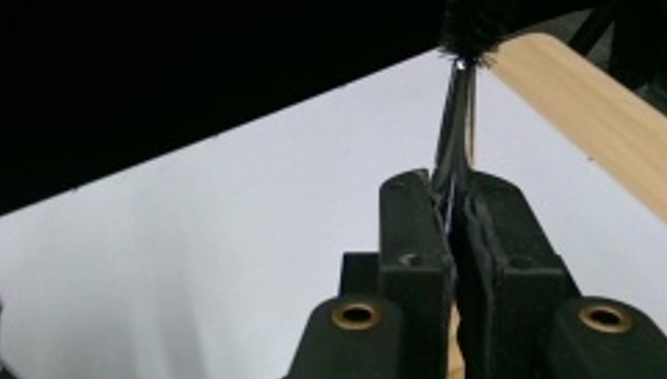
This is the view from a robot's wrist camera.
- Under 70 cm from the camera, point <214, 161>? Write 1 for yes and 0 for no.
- 1
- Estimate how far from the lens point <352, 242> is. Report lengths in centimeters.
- 43.0 cm.
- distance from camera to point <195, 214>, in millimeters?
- 483 mm.
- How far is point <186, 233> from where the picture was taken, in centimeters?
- 47.1 cm.
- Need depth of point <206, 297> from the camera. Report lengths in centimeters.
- 42.5 cm.
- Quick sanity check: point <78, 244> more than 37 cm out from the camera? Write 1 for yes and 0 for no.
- 1
